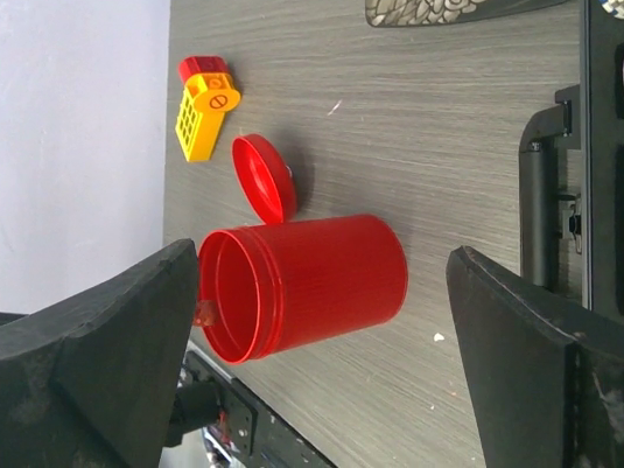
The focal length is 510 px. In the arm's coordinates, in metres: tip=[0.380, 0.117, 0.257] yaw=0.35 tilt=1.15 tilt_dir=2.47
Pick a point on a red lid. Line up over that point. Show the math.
Red lid: pixel (259, 153)
Going straight down, the gripper lands at: (589, 231)
Gap right in the image: about -0.322 m
Gap up in the image: about 0.066 m
Image right, in the arm's axes = (cos(yaw), sin(yaw)) = (cos(0.35), sin(0.35)) = (0.939, 0.343)
Image up, in the arm's axes = (-sin(yaw), cos(yaw)) = (-0.343, 0.939)
Move = gap right * image right + gap up * image up = -0.322 * (0.939, 0.343) + 0.066 * (-0.343, 0.939) = (-0.325, -0.048) m
Target = tip + move = (0.380, 0.117) + (-0.325, -0.048) = (0.055, 0.069) m
Length of the move = sqrt((-0.325)^2 + (-0.048)^2) = 0.329 m
Lined up already (within 0.02 m)? 0.329 >= 0.02, so no
